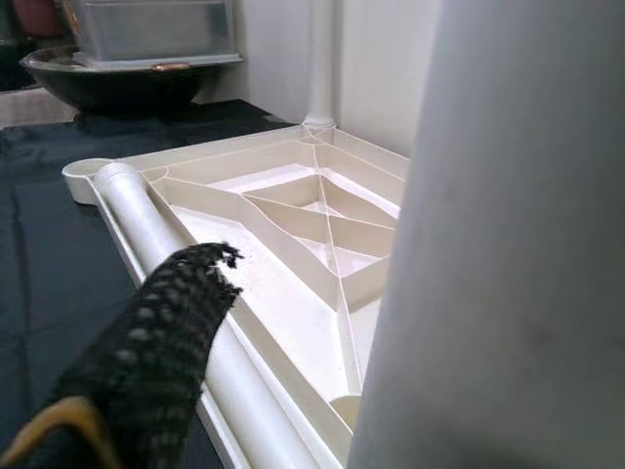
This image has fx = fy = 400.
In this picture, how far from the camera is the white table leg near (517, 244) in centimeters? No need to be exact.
6
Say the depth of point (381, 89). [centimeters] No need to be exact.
50
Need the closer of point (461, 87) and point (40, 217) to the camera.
point (461, 87)
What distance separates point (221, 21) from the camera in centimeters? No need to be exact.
70
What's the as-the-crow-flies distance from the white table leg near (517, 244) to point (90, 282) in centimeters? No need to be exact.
33
